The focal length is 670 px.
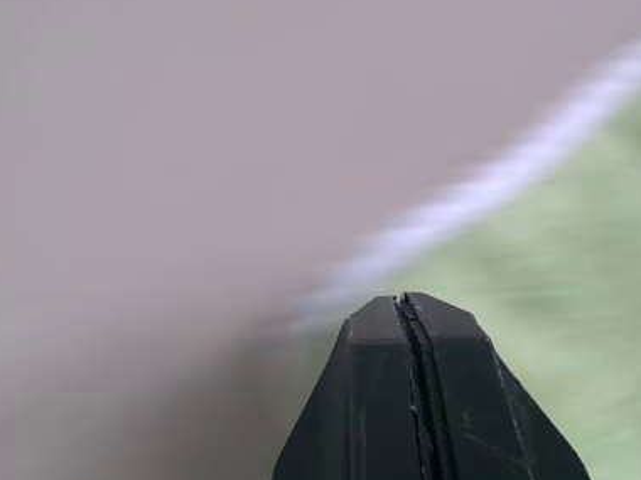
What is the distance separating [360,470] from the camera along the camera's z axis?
0.061 metres

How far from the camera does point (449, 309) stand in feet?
0.283

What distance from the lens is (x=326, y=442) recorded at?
0.065 meters

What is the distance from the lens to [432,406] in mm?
67

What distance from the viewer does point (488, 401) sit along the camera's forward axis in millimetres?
67

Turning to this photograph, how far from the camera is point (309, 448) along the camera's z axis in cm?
6.5

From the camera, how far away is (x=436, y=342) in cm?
7.5

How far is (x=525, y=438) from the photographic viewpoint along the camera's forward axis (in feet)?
0.210

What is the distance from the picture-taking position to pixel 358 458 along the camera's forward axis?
0.062 metres
